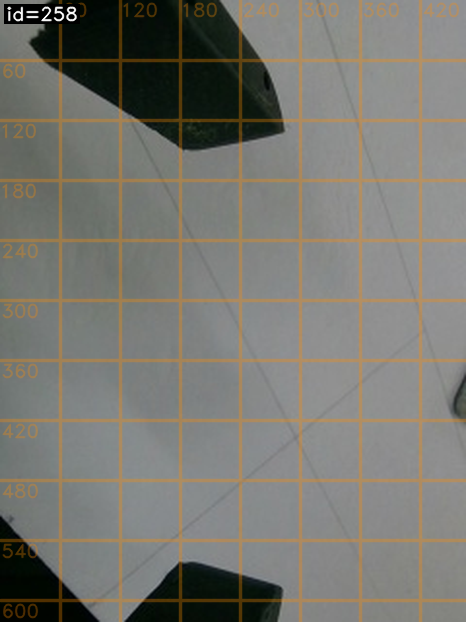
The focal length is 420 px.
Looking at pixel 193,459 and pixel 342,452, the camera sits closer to pixel 193,459.
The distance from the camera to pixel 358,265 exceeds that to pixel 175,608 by 120 mm.
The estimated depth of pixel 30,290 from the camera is 137 mm.
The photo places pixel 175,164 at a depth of 154 mm.
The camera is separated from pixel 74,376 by 146 mm.
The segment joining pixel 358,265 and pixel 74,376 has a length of 132 mm.
